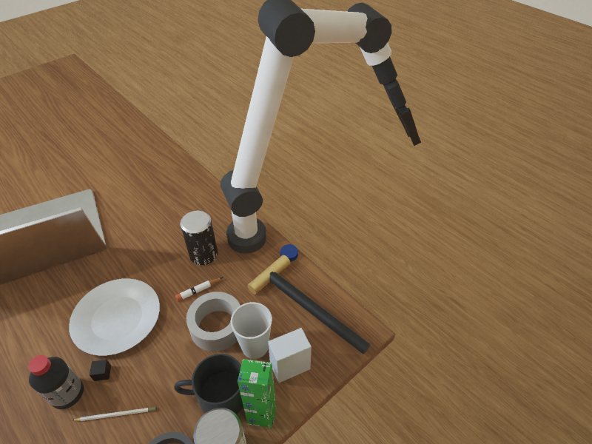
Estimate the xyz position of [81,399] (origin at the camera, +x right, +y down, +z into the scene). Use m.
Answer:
(-0.397, 0.327, 0.820)

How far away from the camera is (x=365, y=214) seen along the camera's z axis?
2.429 meters

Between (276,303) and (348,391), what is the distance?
38.97 inches

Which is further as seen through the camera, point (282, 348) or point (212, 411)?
point (282, 348)

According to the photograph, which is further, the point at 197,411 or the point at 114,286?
the point at 114,286

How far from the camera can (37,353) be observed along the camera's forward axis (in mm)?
881

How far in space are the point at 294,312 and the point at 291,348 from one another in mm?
159

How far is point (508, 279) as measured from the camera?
7.013 feet

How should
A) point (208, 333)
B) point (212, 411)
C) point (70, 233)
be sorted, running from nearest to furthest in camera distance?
point (212, 411), point (208, 333), point (70, 233)

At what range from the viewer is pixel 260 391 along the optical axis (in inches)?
26.31

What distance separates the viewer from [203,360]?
79.1 centimetres

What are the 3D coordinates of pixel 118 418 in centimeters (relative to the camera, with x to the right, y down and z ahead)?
(-31.9, 35.2, 79.7)

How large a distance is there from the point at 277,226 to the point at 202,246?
140.3 cm

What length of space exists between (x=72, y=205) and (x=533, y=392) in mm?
1795

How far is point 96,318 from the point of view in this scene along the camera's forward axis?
0.929 m

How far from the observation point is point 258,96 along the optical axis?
798 mm

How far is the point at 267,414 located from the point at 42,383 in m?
0.379

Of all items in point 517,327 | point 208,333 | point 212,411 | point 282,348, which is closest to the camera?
point 212,411

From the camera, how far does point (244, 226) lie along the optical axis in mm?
1003

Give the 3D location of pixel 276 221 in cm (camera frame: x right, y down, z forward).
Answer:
(-10.6, -0.2, 239.3)

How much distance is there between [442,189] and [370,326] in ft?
5.978

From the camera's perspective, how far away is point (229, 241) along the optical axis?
104.0cm

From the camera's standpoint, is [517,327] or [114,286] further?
[517,327]
